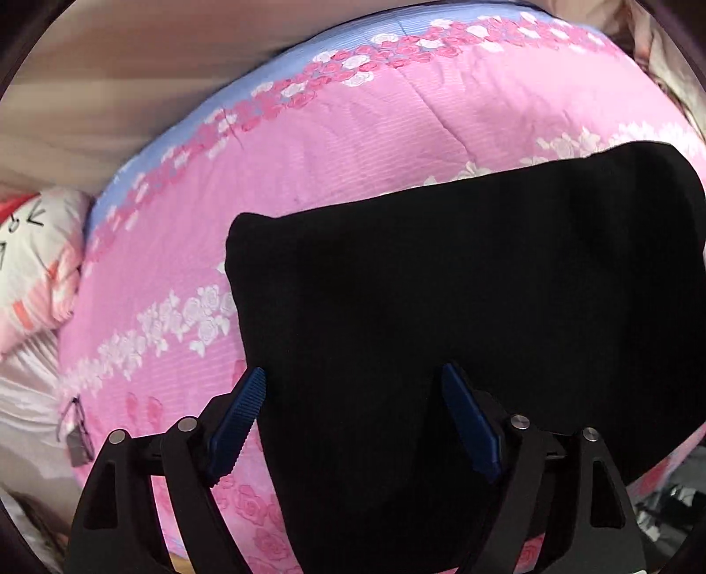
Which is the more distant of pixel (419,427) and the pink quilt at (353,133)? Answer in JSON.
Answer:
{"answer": "pink quilt at (353,133)"}
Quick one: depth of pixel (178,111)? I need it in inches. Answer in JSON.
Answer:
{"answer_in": 13.5}
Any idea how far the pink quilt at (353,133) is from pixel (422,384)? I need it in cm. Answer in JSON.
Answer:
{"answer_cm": 21.5}
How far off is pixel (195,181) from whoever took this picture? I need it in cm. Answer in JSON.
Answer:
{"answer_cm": 27.4}
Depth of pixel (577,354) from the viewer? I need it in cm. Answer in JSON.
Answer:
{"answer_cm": 11.1}
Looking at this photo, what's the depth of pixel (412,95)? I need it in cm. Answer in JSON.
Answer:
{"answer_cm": 21.3}
